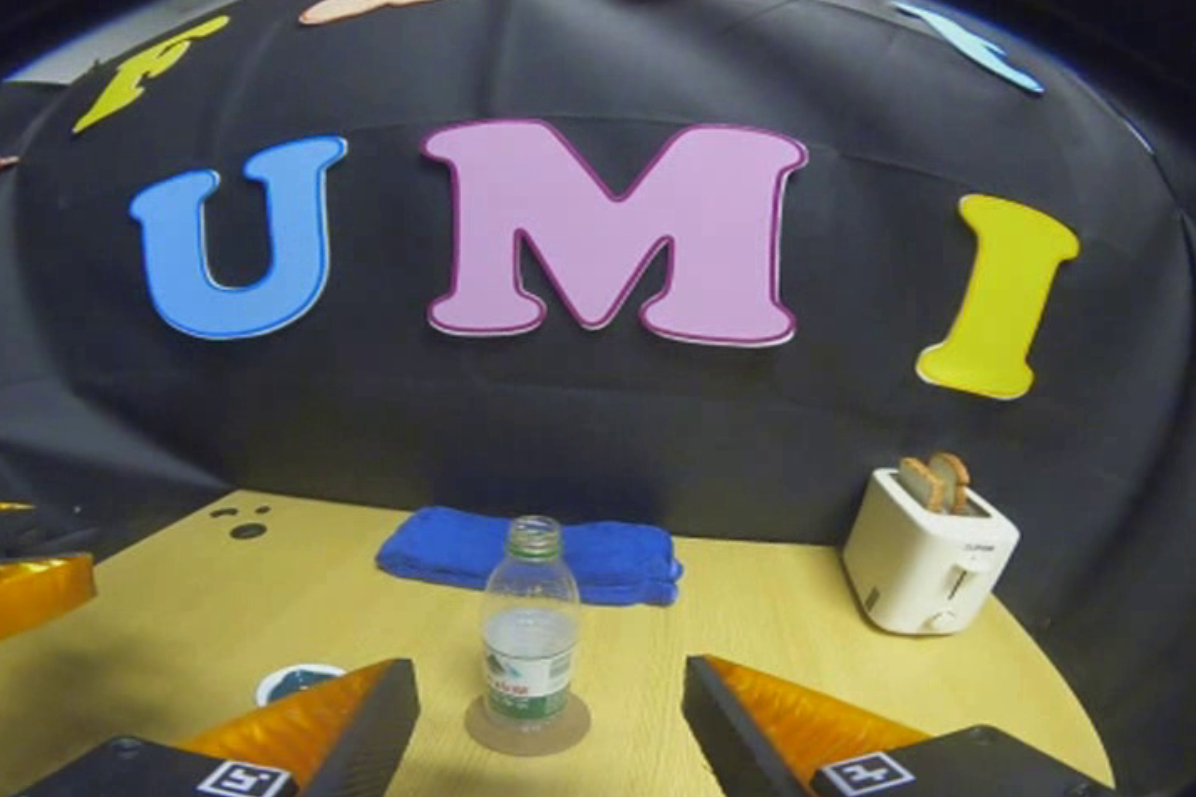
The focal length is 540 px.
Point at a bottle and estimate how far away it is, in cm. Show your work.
Position in the image: (530, 640)
Edges: (483, 623), (578, 623)
Span in pixels = 578 - 483 = 95 px
True span ≈ 5.9 cm
Depth = focal length * true span / span in pixels = 540 * 5.9 / 95 = 33.5 cm
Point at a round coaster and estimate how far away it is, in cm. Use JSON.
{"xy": [526, 727], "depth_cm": 37.2}
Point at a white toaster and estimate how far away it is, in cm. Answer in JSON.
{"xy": [930, 558], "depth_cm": 44.0}
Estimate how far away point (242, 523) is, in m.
0.70
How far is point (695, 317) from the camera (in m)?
0.55
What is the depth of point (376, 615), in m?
0.53
